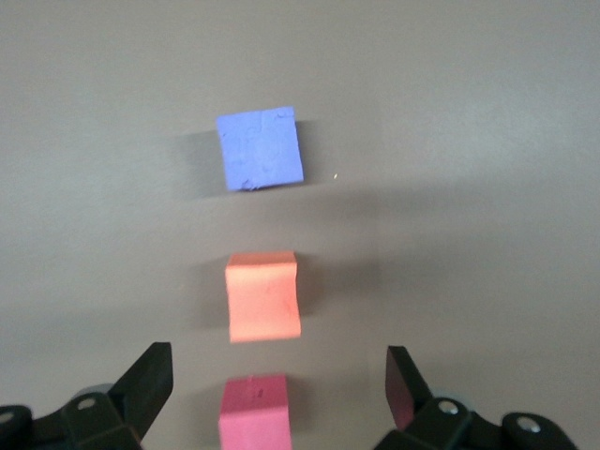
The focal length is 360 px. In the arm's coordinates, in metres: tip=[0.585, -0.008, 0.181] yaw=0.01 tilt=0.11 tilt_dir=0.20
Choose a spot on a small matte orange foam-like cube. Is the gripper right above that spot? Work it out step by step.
Small matte orange foam-like cube: at (261, 278)
Spot straight below the gripper: (273, 293)
Offset right in the image ~ -0.010 m
Offset up in the image ~ 0.013 m
Image right, in the arm's axes = (cos(yaw), sin(yaw)) = (cos(0.01), sin(0.01)) = (1.000, 0.010)
Image up, in the arm's axes = (-sin(yaw), cos(yaw)) = (-0.010, 1.000)
Move = offset right * image right + offset up * image up = -0.010 * (1.000, 0.010) + 0.013 * (-0.010, 1.000) = (-0.010, 0.013) m
Goal = tip + move = (0.585, -0.008) + (-0.010, 0.013) = (0.575, 0.005) m
Distance to move = sqrt((-0.010)**2 + 0.013**2) = 0.016 m
Lined up (within 0.02 m)? 0.016 < 0.02, so yes
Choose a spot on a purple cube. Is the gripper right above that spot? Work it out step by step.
Purple cube: at (259, 140)
Spot straight below the gripper: (273, 293)
Offset right in the image ~ -0.008 m
Offset up in the image ~ 0.124 m
Image right, in the arm's axes = (cos(yaw), sin(yaw)) = (cos(0.01), sin(0.01)) = (1.000, 0.010)
Image up, in the arm's axes = (-sin(yaw), cos(yaw)) = (-0.010, 1.000)
Move = offset right * image right + offset up * image up = -0.008 * (1.000, 0.010) + 0.124 * (-0.010, 1.000) = (-0.009, 0.124) m
Goal = tip + move = (0.585, -0.008) + (-0.009, 0.124) = (0.576, 0.116) m
Distance to move = sqrt((-0.009)**2 + 0.124**2) = 0.124 m
Lined up (within 0.02 m)? 0.124 >= 0.02, so no
